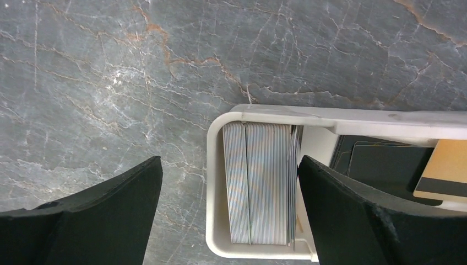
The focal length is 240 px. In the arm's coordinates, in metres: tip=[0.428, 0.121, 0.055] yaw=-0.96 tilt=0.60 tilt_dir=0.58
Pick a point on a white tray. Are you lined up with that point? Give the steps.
White tray: pixel (417, 127)
Going straight down, the gripper lands at: (229, 160)
Gap right in the picture ≈ 0.103 m
Gap up in the picture ≈ 0.025 m
Picture right, in the arm's axes = (cos(yaw), sin(yaw)) = (cos(-0.96), sin(-0.96)) = (0.574, -0.819)
Picture up, in the arm's axes = (-sin(yaw), cos(yaw)) = (0.819, 0.574)
Move = gap right × picture right + gap up × picture up = 0.103 × (0.574, -0.819) + 0.025 × (0.819, 0.574) = (0.080, -0.070) m
Target = tip + move = (0.428, 0.121) + (0.080, -0.070) = (0.508, 0.051) m
Length of the move = √(0.080² + (-0.070)²) = 0.106 m
Lined up (within 0.02 m)? 0.106 ≥ 0.02, so no
